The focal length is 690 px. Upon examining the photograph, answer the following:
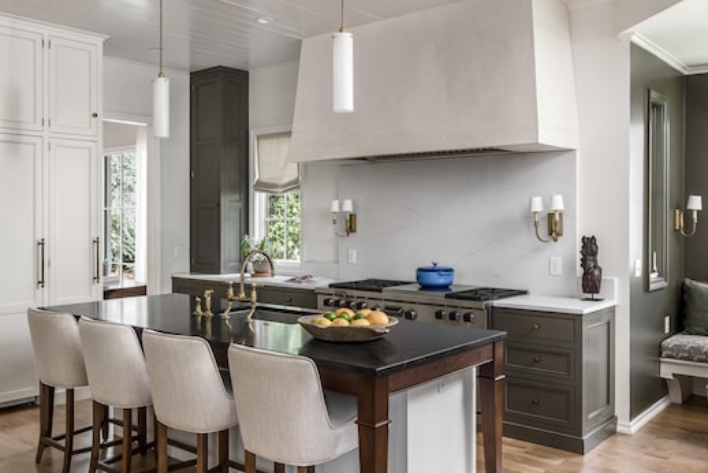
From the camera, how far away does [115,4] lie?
4.54 m

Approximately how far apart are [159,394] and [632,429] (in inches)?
123

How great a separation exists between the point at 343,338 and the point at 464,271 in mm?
2404

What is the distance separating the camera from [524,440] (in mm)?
4287

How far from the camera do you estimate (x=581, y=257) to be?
4523 millimetres

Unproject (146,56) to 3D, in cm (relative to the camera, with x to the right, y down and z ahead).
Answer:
(-181, -157, 595)

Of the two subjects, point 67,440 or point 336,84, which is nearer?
point 336,84

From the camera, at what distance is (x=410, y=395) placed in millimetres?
2863

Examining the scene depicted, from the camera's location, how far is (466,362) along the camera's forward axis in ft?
9.61

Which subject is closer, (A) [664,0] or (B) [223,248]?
(A) [664,0]

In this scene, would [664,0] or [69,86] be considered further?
[69,86]

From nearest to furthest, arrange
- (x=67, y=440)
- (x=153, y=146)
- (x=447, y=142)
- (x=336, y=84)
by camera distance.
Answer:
(x=336, y=84) → (x=67, y=440) → (x=447, y=142) → (x=153, y=146)

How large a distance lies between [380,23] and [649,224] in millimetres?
2310

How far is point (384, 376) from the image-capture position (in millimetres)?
2436

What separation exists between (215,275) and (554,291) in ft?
10.1

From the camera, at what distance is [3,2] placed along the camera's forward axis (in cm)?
450

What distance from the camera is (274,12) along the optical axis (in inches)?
187

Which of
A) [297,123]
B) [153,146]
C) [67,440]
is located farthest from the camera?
[153,146]

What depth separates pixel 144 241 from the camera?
752 centimetres

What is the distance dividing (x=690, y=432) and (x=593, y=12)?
2.79 metres

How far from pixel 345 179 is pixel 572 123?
195 cm

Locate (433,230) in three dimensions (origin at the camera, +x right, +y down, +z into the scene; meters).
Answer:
(0.60, -0.05, 5.23)

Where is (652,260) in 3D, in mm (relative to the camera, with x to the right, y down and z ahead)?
(2126, 171, 4985)
